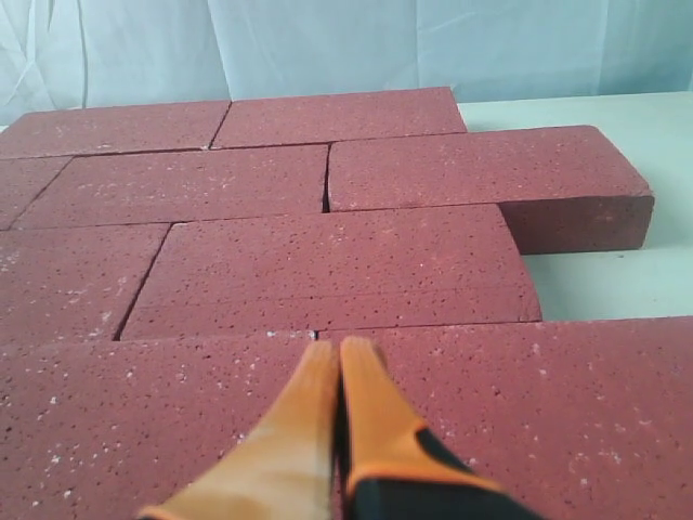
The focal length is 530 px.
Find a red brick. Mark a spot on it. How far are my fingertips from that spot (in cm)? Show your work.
Where the fingertips would meet: pixel (342, 378), depth: about 12.0 cm
Red brick: pixel (431, 265), depth: about 33.2 cm
Forward = object depth - fingertip depth = 33.2 - 12.0 = 21.2 cm
Right of the fingertips: about 5.5 cm
Down from the fingertips: about -1.4 cm
Straight-line distance = sqrt(forward^2 + right^2 + down^2) = sqrt(21.2^2 + 5.5^2 + (-1.4)^2) = 21.9 cm
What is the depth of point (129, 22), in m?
0.656
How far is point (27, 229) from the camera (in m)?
0.404
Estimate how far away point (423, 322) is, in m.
0.294
